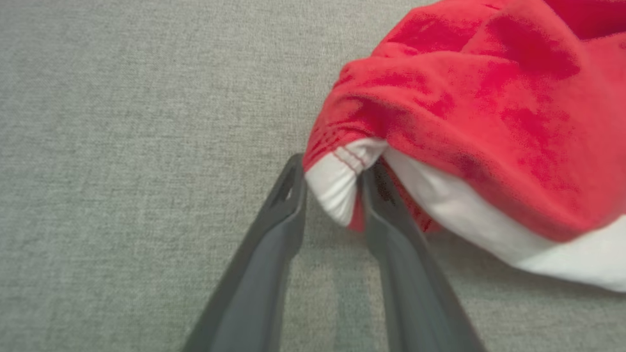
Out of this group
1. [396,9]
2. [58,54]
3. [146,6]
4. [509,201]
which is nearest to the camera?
[509,201]

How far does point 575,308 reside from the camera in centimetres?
12.2

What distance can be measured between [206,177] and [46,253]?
56 millimetres

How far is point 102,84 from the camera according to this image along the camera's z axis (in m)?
0.139

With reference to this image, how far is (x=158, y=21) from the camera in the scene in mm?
162

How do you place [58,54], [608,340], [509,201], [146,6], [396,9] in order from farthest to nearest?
[396,9], [146,6], [58,54], [608,340], [509,201]

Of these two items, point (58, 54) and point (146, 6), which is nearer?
point (58, 54)

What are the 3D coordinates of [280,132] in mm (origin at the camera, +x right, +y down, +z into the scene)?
(-14, -19, 134)

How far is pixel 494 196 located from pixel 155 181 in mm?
117

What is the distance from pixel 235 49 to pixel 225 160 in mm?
65

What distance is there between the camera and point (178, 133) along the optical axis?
12.9 cm

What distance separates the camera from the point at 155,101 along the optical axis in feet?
0.449

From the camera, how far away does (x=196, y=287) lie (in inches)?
4.13

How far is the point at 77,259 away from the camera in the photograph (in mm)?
105

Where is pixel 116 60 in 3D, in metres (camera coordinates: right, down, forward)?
(-0.094, -0.055, 0.147)

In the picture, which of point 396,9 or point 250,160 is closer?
point 250,160

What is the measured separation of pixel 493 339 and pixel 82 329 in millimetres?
136

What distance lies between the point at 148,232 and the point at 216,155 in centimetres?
3.6

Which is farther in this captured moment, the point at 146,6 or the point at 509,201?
the point at 146,6

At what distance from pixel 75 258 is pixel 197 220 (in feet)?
0.130

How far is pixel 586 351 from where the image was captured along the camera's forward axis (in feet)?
0.375

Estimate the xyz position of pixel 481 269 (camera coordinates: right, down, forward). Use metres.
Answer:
(0.067, 0.038, 0.125)

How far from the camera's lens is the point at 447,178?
93 millimetres
